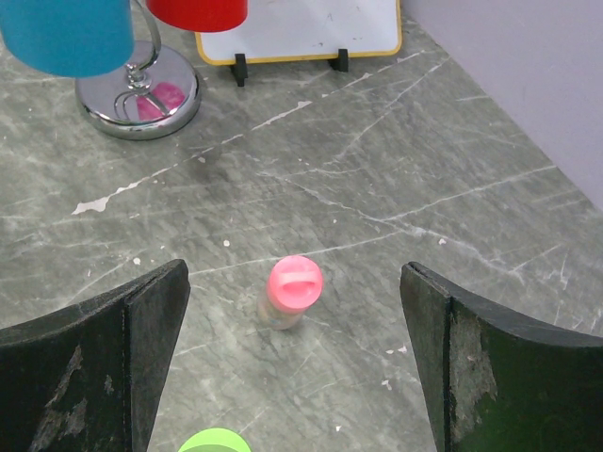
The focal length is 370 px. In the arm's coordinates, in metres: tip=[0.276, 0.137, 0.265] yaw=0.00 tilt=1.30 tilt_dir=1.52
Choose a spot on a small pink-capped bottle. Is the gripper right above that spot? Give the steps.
Small pink-capped bottle: at (294, 287)
Going straight down, the gripper lands at: (259, 338)
Gap right in the picture ≈ 0.016 m
Gap up in the picture ≈ 0.023 m
Picture right, in the arm's axes = (cos(yaw), sin(yaw)) = (cos(0.00), sin(0.00)) = (1.000, 0.000)
Picture up, in the arm's axes = (-sin(yaw), cos(yaw)) = (0.000, 1.000)
Move = gap right × picture right + gap up × picture up = 0.016 × (1.000, 0.000) + 0.023 × (0.000, 1.000) = (0.016, 0.023) m
Goal = tip + move = (0.276, 0.137) + (0.016, 0.023) = (0.292, 0.160) m
Distance to move = √(0.016² + 0.023²) = 0.028 m
Lined up (within 0.02 m)? 0.028 ≥ 0.02, so no
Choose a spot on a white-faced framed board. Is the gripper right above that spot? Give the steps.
White-faced framed board: at (281, 30)
Going straight down, the gripper lands at: (259, 338)
Gap right in the picture ≈ 0.003 m
Gap up in the picture ≈ 0.393 m
Picture right, in the arm's axes = (cos(yaw), sin(yaw)) = (cos(0.00), sin(0.00)) = (1.000, 0.000)
Picture up, in the arm's axes = (-sin(yaw), cos(yaw)) = (0.000, 1.000)
Move = gap right × picture right + gap up × picture up = 0.003 × (1.000, 0.000) + 0.393 × (0.000, 1.000) = (0.003, 0.393) m
Goal = tip + move = (0.276, 0.137) + (0.003, 0.393) = (0.279, 0.530) m
Distance to move = √(0.003² + 0.393²) = 0.393 m
Lined up (within 0.02 m)? 0.393 ≥ 0.02, so no
